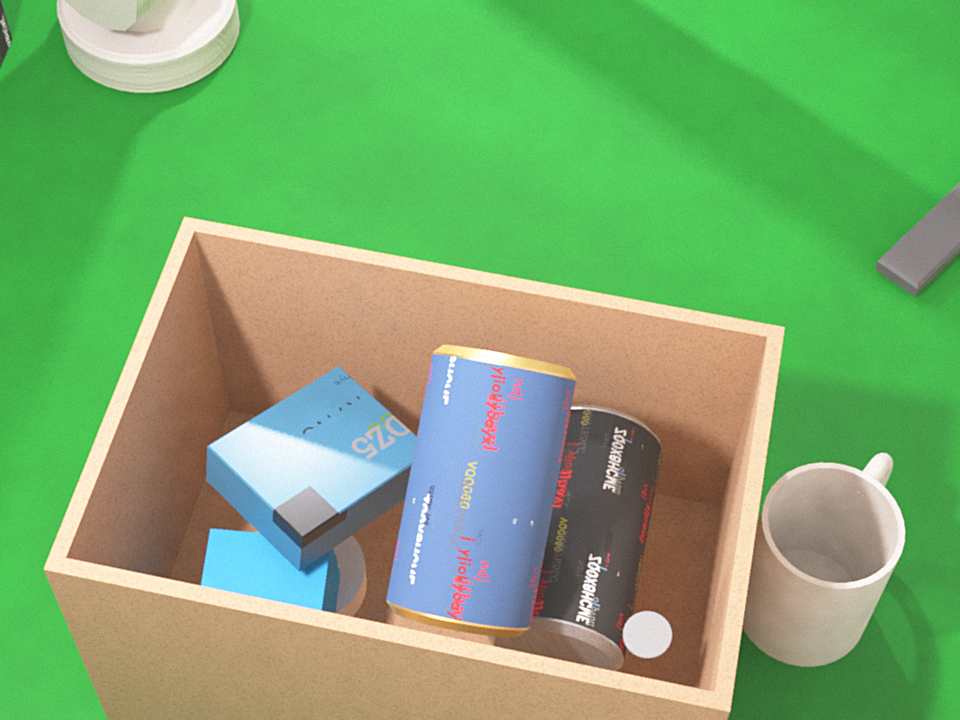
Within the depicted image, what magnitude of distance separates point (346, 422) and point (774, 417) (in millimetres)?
273

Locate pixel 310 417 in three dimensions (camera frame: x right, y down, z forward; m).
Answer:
(-0.085, 0.029, 0.860)

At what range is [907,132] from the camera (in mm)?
1118

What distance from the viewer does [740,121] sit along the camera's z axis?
1.121m

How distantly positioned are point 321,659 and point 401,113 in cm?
46.5

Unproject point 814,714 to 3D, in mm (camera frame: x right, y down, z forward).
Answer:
(174, 185, 892)

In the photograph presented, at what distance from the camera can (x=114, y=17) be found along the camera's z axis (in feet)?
3.519

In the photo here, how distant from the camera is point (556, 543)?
2.641 feet

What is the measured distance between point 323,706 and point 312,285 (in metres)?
0.209

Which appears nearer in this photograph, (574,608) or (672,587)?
(574,608)

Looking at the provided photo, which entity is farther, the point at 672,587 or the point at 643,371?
the point at 672,587

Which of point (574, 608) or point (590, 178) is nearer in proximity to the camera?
point (574, 608)

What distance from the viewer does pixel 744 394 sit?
2.828ft

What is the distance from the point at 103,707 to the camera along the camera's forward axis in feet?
2.857

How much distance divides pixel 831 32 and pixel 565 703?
601 millimetres

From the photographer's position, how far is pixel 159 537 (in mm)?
890

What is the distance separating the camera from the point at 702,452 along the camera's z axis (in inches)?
36.01
